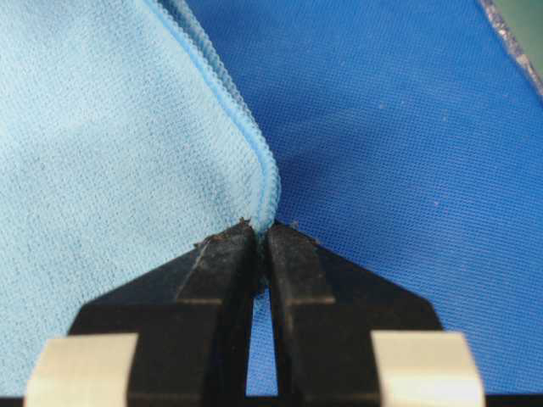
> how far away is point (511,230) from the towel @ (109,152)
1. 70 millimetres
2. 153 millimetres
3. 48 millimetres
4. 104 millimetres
2.
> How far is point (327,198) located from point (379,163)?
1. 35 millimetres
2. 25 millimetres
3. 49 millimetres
2.
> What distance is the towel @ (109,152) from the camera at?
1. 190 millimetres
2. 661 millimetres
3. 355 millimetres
1.
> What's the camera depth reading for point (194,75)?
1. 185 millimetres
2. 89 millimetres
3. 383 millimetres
1.
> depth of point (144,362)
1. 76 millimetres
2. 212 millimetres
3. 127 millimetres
1.
